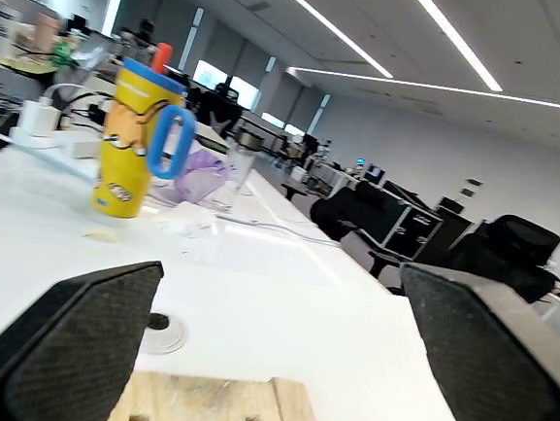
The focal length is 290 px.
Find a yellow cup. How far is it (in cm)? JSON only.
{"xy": [148, 105], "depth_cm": 38.2}
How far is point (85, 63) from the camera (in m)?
0.777
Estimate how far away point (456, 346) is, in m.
0.067
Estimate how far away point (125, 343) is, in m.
0.074
